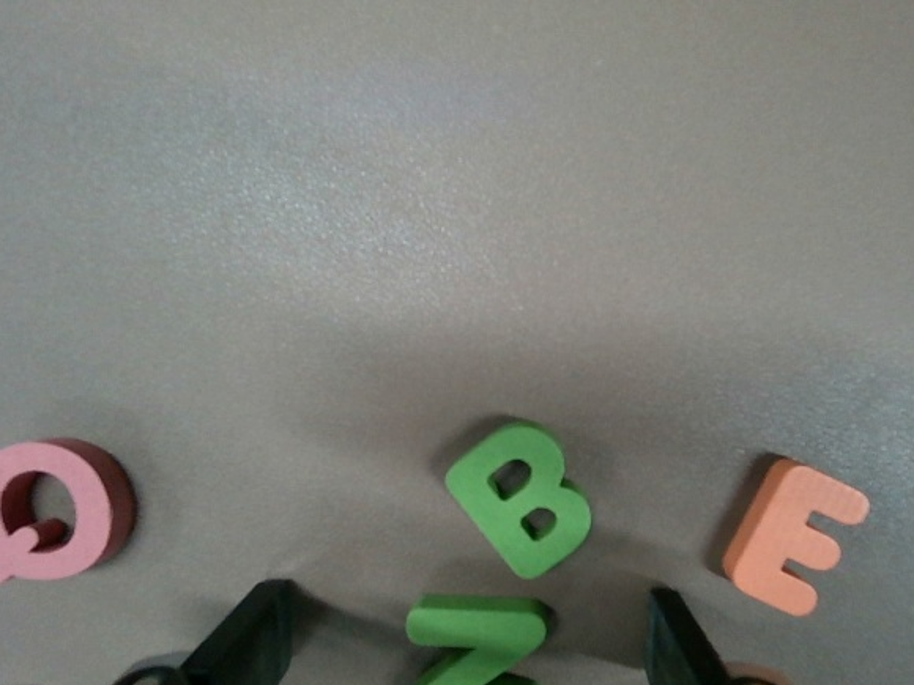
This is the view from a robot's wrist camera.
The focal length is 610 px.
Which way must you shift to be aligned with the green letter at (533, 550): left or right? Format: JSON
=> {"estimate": "right"}
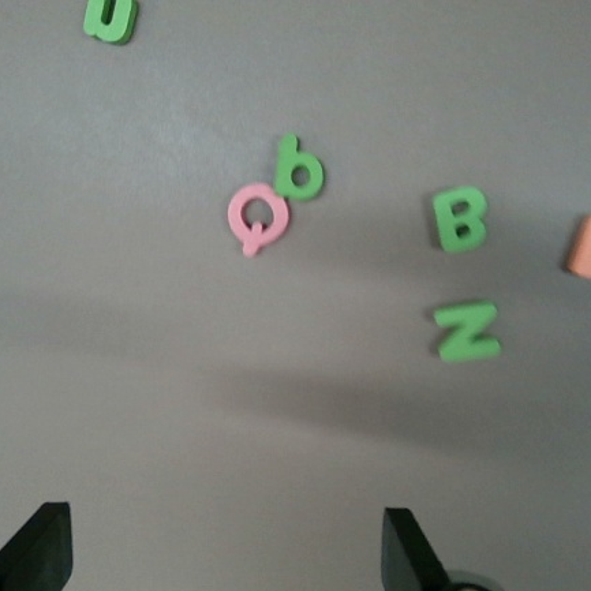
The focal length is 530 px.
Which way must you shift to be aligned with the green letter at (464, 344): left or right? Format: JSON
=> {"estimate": "right"}
